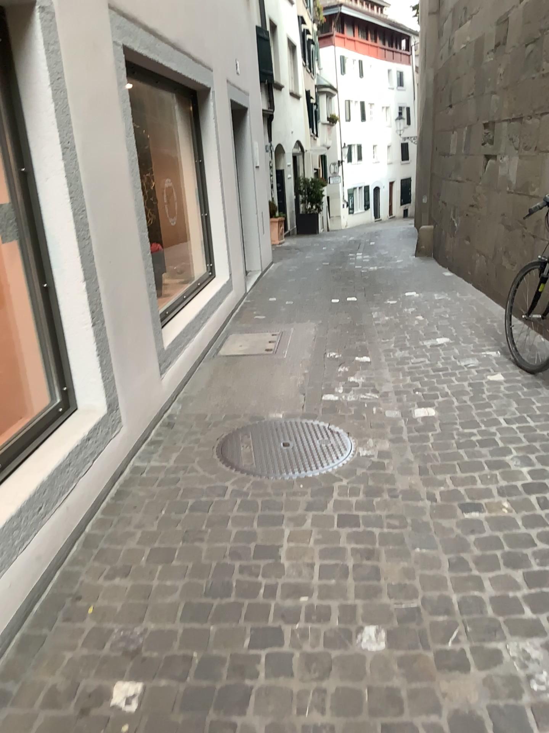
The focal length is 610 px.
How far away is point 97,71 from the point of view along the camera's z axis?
287cm

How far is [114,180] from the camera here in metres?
3.00

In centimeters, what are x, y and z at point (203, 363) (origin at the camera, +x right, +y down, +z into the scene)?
(-55, -1, 459)

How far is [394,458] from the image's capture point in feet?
9.91

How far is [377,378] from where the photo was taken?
4.11 meters

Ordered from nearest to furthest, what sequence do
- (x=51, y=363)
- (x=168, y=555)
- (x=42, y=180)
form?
1. (x=168, y=555)
2. (x=42, y=180)
3. (x=51, y=363)

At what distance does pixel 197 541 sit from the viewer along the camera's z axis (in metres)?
2.44

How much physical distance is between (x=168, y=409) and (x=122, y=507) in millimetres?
1084

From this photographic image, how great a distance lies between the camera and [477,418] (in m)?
3.34

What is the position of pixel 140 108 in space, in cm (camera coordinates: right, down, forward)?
(-96, -181, 432)

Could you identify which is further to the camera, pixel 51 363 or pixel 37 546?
pixel 51 363

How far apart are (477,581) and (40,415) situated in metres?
1.93

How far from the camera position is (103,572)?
229cm

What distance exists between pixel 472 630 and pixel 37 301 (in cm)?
216

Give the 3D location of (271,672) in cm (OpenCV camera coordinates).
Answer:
(-1, 91, 181)

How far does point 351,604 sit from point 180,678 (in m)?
0.61

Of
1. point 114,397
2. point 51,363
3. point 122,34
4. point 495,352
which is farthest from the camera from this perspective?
point 495,352

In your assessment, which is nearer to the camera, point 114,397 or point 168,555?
point 168,555

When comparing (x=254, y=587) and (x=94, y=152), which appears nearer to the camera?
(x=254, y=587)

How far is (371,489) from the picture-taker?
9.00 ft

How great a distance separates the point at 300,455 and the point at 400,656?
4.47 feet

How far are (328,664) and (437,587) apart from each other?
20.0 inches

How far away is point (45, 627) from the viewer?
2.04 m
